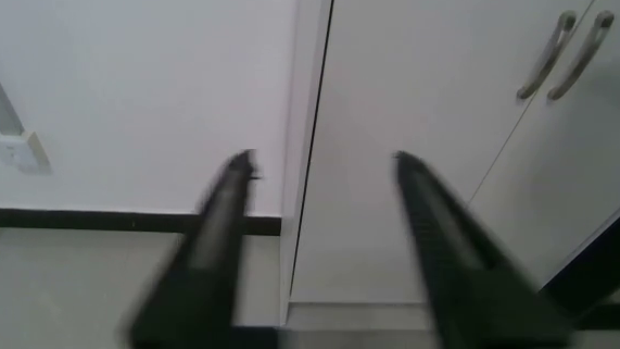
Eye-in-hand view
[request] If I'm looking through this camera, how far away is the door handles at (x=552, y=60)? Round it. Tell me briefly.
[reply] The depth is 32 centimetres.
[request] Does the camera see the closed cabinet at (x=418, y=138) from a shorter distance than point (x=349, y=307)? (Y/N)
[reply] Y
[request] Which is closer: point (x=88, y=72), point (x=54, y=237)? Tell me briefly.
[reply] Point (x=88, y=72) is closer.
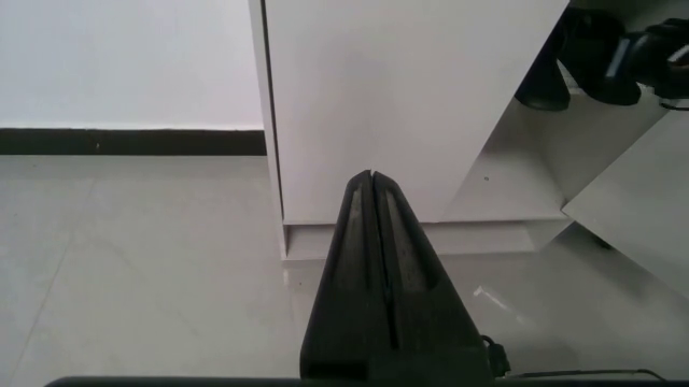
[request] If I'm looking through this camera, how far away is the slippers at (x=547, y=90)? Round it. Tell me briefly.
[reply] The depth is 38 centimetres.
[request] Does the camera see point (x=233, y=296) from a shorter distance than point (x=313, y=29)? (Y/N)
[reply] N
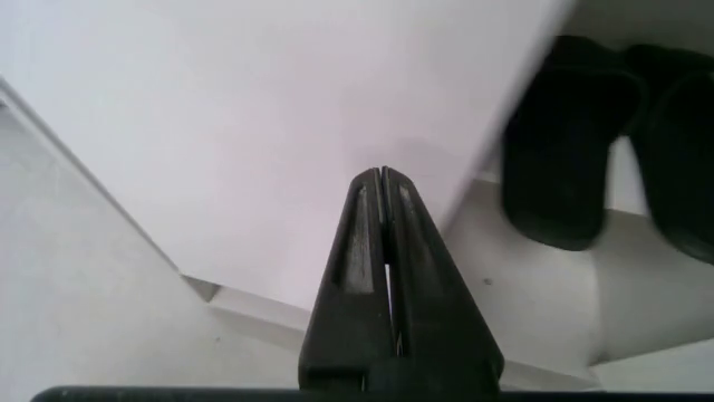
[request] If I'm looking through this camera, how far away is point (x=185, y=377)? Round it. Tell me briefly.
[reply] The depth is 47 centimetres.
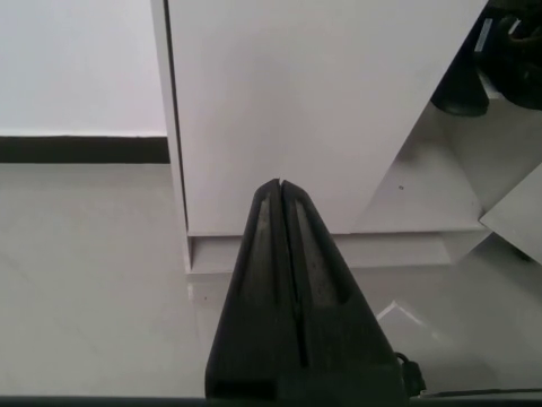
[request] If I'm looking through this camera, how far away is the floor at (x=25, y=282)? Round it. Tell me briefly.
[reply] The depth is 52 centimetres.
